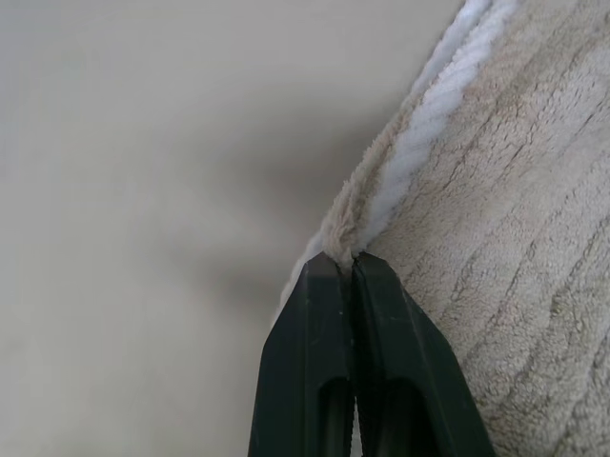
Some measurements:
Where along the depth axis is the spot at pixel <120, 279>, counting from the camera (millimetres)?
It's about 150 millimetres away.
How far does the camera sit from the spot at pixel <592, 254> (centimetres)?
Close to 8.6 centimetres.
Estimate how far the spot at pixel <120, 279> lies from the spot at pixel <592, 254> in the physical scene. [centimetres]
My estimate is 15.5 centimetres.
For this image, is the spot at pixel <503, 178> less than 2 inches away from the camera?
no
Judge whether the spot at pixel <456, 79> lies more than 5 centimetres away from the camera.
yes
